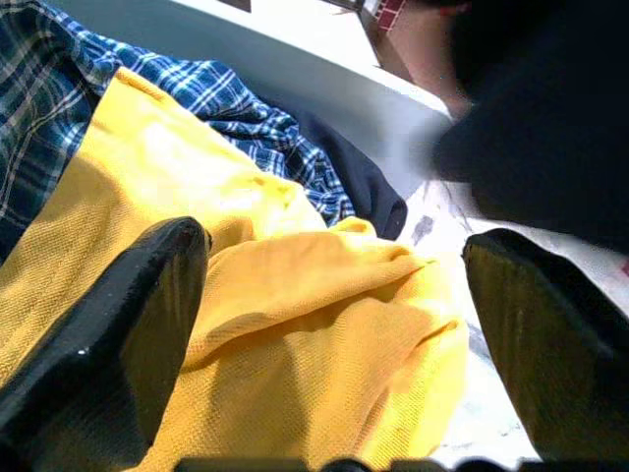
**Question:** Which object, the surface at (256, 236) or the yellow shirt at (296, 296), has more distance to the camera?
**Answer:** The surface at (256, 236).

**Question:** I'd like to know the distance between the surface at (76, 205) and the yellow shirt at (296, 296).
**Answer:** Around 9.5 cm.

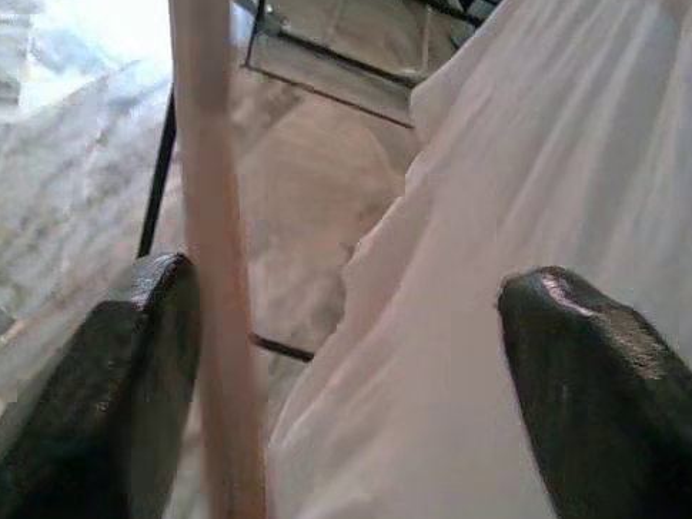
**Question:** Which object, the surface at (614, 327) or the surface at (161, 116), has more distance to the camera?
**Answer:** The surface at (161, 116).

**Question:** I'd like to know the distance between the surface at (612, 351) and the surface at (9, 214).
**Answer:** Around 99.5 cm.

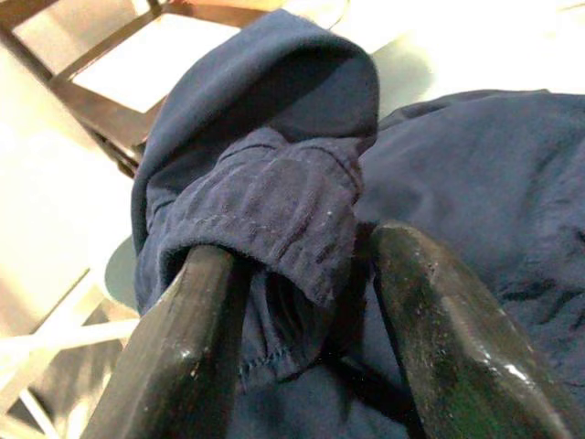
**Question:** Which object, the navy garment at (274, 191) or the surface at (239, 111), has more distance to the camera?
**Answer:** The surface at (239, 111).

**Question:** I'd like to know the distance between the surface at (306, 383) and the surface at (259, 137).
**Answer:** Around 8.1 cm.

